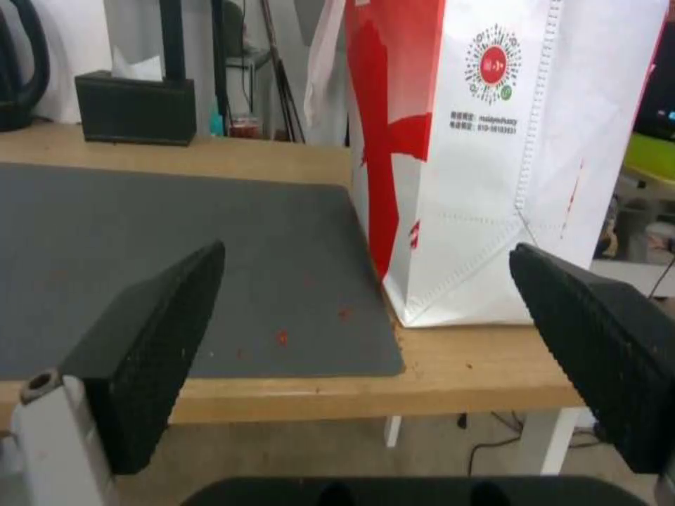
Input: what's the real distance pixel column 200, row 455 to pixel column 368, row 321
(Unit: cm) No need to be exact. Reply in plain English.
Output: The distance of pixel column 200, row 455 from pixel column 368, row 321 is about 97 centimeters.
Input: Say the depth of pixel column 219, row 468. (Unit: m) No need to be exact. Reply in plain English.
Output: Pixel column 219, row 468 has a depth from the camera of 1.06 meters.
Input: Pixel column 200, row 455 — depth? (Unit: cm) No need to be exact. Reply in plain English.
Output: Pixel column 200, row 455 is at a depth of 107 centimeters.
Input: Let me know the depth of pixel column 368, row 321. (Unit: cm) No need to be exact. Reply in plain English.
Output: Pixel column 368, row 321 has a depth from the camera of 34 centimeters.
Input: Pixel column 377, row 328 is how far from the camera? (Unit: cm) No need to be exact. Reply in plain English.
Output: Pixel column 377, row 328 is at a depth of 33 centimeters.
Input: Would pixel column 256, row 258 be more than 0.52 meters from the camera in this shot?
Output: No.
